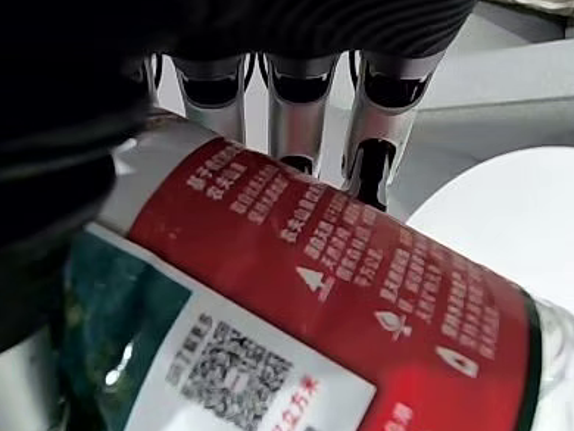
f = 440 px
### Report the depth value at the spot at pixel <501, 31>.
64.6 cm from the camera.

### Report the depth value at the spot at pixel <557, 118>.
37.3 cm from the camera.

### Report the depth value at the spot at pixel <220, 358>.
6.9 cm from the camera.

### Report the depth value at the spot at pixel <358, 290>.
7.8 cm from the camera.

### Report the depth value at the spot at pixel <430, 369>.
7.2 cm from the camera.

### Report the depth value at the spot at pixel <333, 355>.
7.1 cm from the camera.

